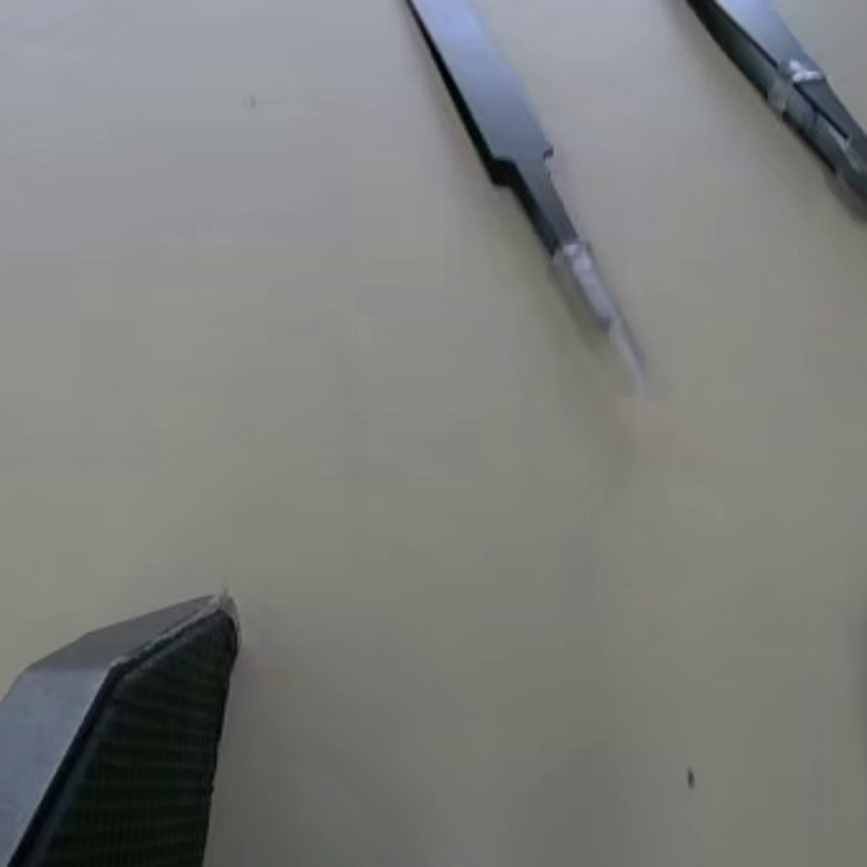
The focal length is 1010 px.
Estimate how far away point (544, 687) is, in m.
0.10
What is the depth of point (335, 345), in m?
0.12
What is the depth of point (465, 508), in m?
0.11
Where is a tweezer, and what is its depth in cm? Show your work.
Position in the image: (740, 16)
Opposite edges: (743, 71), (791, 33)
Apparent size = √((791 − 743)² + (71 − 33)²) = 61 px
Physical size ≈ 1.0 cm
Depth = focal length × physical size / apparent size = 1010 × 1.0 / 61 = 16.6 cm
